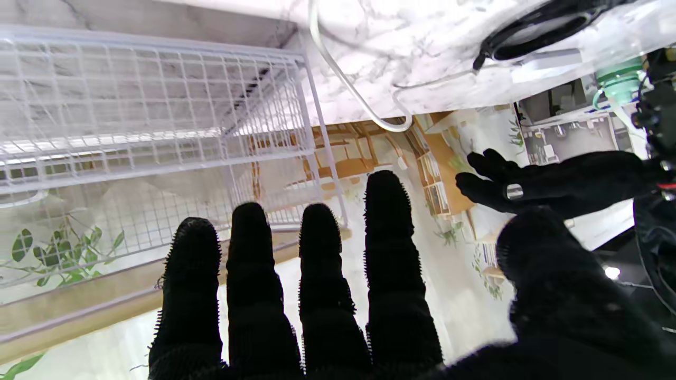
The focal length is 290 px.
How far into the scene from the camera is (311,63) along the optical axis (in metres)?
0.318

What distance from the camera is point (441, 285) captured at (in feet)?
3.310

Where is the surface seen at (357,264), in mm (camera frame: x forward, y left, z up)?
(837, -80, -208)

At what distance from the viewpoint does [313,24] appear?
0.236 m

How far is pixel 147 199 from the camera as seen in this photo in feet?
2.075

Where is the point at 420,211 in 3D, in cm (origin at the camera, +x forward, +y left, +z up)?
(103.8, -32.3, -6.8)

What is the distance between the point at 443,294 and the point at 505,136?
80.2 cm

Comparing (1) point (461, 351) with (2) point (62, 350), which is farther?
(1) point (461, 351)

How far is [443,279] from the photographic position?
3.361 ft

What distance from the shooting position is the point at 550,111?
7.099 ft

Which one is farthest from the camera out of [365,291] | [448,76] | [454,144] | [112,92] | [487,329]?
[454,144]

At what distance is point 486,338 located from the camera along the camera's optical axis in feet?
3.560

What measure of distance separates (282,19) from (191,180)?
55.3cm

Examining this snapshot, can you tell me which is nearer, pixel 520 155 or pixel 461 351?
pixel 461 351

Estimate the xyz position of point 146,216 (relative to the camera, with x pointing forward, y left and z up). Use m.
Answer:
(0.624, 0.399, -0.051)

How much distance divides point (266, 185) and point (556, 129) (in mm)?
2588

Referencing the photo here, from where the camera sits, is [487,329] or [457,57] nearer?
[457,57]

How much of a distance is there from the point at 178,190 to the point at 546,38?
2.373 feet

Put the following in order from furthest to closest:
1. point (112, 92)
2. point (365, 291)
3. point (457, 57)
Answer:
point (365, 291), point (457, 57), point (112, 92)

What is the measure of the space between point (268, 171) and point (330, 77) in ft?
1.499

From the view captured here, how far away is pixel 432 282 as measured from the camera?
3.245 feet

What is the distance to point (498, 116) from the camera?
133.3cm

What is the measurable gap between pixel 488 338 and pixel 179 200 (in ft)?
3.838
